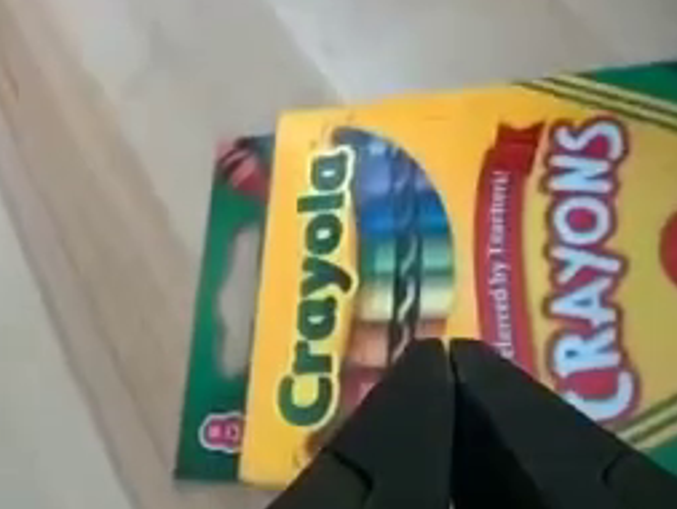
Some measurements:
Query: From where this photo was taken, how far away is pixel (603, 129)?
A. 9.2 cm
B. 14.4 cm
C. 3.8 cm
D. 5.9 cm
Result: B.
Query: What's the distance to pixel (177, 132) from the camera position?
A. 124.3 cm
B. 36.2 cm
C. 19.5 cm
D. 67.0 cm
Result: C.
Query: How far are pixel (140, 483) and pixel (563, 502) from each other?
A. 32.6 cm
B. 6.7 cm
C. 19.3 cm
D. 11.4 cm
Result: D.
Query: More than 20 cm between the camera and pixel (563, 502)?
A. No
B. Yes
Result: A.
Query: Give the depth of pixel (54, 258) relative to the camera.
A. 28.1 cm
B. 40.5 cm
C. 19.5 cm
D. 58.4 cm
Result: C.
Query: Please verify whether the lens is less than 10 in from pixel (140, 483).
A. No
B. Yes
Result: B.
